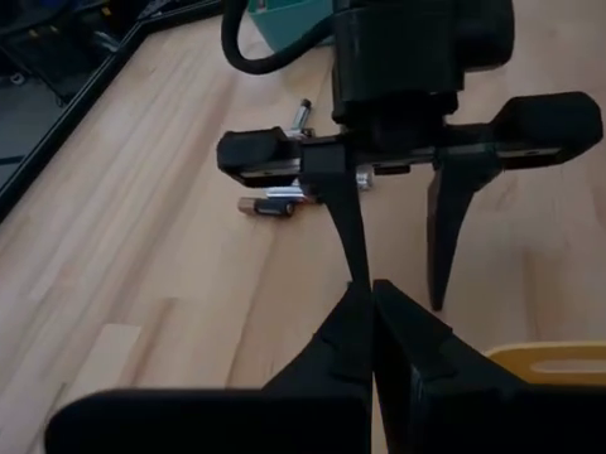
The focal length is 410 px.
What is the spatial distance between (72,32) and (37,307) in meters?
2.694

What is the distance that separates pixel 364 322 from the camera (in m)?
0.079

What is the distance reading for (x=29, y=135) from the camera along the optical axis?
111.44 inches

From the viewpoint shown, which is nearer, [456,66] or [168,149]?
[456,66]

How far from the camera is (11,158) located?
8.860 ft

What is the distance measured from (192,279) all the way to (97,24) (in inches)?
101.94

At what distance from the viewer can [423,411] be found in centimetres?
5.8

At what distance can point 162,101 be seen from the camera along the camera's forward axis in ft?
1.840

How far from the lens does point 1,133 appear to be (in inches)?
119.17

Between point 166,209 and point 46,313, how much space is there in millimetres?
141

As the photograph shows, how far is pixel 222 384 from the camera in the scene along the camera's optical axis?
10.82 inches

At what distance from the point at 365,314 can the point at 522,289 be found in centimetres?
19.8

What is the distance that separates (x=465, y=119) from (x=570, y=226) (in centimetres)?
13.2

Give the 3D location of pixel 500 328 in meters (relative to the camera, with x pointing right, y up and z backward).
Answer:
(0.115, -0.059, -0.230)

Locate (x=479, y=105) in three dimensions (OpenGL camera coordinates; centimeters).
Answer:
(15.2, 10.5, -34.5)

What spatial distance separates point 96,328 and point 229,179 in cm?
17.5

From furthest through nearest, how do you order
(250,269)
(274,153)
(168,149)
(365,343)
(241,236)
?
(168,149), (241,236), (250,269), (274,153), (365,343)

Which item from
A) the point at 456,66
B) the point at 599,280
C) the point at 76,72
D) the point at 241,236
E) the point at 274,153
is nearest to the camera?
the point at 456,66

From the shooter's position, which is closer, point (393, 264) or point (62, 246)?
point (393, 264)

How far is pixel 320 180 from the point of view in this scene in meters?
0.201

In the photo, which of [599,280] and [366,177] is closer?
[599,280]

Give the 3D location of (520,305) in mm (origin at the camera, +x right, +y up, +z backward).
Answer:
(129, -47, -234)

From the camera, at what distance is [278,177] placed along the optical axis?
244mm
